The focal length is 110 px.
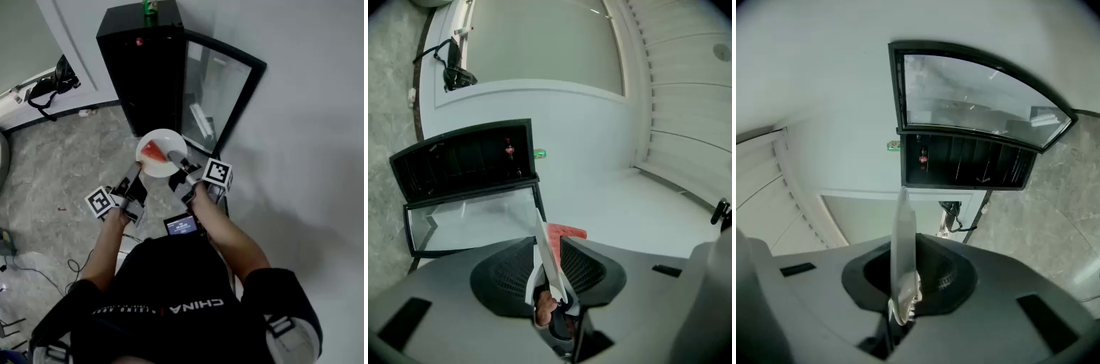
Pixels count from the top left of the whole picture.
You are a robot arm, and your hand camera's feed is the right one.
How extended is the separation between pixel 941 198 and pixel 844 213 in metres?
1.67

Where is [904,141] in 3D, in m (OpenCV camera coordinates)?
(-0.079, -0.230, 0.590)

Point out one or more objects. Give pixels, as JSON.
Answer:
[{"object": "fridge", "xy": [969, 160]}, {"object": "plate", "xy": [903, 240]}]

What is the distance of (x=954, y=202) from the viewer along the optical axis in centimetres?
127.6

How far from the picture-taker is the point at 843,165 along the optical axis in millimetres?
1037

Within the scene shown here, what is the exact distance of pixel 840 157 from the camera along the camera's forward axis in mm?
993

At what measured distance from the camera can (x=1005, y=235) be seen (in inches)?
35.61

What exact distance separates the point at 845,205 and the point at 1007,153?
2.18m

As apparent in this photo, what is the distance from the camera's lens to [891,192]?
1.22 m

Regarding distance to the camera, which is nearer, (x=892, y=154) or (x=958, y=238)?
(x=892, y=154)

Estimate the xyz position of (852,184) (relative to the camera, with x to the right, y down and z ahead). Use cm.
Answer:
(-76.9, 3.1, 116.9)

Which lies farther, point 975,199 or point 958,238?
point 958,238

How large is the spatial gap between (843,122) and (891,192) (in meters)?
0.88

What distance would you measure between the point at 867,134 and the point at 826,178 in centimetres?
85.4

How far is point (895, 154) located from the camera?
98.0 cm

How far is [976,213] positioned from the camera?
1.35 meters

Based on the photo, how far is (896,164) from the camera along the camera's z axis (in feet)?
3.40

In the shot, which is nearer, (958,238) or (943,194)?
(943,194)
